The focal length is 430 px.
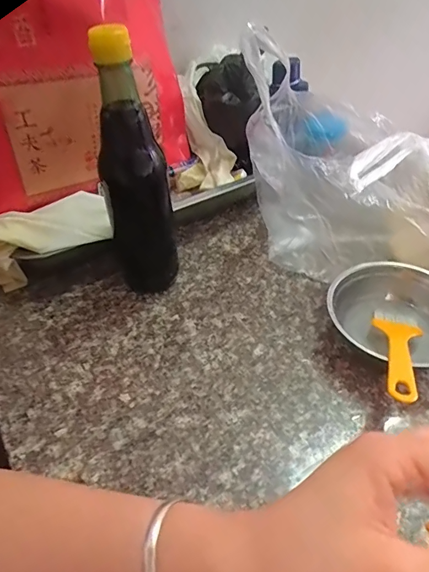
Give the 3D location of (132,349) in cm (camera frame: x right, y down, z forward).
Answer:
(-7.7, 6.0, 40.2)

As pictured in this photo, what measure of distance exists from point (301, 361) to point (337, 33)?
2.487ft

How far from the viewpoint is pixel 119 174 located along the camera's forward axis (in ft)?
1.242

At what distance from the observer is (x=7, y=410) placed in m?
0.361

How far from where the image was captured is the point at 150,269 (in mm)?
508

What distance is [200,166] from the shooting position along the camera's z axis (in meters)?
0.557

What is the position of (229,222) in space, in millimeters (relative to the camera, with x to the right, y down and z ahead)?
(19, -81, 548)

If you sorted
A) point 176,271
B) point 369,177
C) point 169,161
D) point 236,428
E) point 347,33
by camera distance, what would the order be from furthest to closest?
point 347,33
point 169,161
point 176,271
point 369,177
point 236,428

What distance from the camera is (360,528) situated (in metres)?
0.163

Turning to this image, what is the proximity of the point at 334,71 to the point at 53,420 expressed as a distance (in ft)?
2.977

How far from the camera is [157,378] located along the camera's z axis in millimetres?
377

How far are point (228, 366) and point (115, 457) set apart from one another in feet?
0.393

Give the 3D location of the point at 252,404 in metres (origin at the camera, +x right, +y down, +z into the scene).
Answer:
(0.031, 0.098, 0.354)

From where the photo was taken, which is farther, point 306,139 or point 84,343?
point 306,139

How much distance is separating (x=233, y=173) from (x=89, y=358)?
0.968 feet

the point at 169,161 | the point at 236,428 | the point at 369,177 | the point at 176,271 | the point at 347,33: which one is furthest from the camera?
the point at 347,33

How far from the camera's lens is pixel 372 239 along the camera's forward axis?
492mm

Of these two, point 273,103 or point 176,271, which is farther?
point 176,271

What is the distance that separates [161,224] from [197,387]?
185 millimetres

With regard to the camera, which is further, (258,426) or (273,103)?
(273,103)

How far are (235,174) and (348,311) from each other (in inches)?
9.21

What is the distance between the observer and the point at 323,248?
436mm

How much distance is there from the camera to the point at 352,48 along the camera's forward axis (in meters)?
0.907
